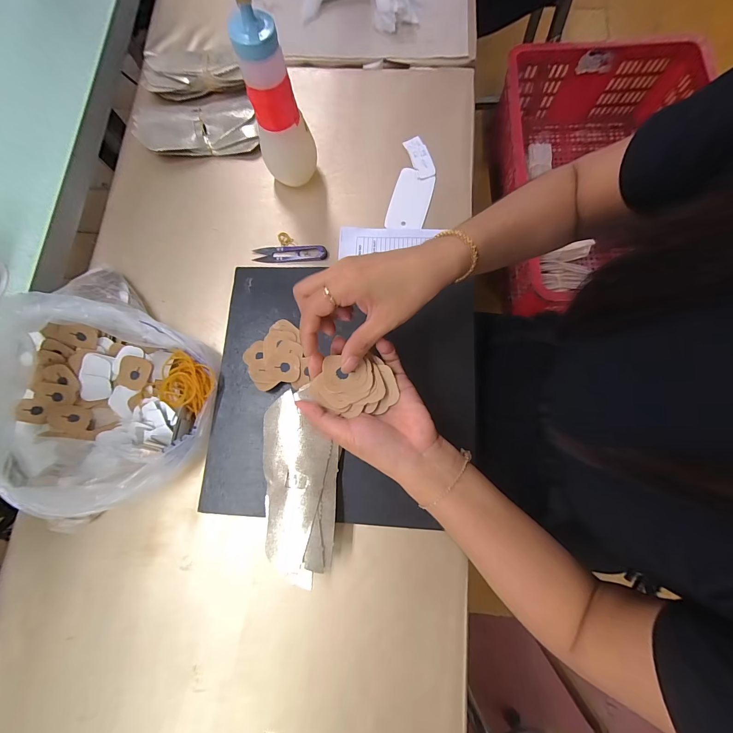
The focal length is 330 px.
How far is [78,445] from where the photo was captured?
38.2 cm

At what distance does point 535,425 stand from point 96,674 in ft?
1.809

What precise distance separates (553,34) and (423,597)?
138.4 cm

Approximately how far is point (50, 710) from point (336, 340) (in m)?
0.490

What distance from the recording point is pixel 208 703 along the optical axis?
0.346 metres

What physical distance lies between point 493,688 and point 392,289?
4.174 feet

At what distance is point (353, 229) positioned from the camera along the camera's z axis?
0.458 metres

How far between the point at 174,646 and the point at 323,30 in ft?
2.802

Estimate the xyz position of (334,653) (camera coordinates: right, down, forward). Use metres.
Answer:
(-0.034, 0.307, 0.356)

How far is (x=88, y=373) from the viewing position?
407 mm

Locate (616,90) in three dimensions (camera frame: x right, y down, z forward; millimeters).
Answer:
(606, -670, 809)

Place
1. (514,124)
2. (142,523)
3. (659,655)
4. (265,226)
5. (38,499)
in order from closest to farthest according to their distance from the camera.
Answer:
(659,655), (38,499), (142,523), (265,226), (514,124)

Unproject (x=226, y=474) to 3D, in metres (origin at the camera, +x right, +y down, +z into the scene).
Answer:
(-0.158, 0.121, 0.376)

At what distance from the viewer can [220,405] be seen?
15.50 inches

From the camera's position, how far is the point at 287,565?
0.330 m

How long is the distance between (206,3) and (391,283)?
0.663 m

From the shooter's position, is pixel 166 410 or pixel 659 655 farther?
pixel 166 410

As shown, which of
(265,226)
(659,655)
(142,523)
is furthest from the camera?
(265,226)

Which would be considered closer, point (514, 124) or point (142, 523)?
point (142, 523)

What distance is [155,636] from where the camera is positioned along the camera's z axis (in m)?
0.364

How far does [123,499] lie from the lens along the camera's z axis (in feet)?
1.128

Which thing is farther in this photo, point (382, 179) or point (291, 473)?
point (382, 179)

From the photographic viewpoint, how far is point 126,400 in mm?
411
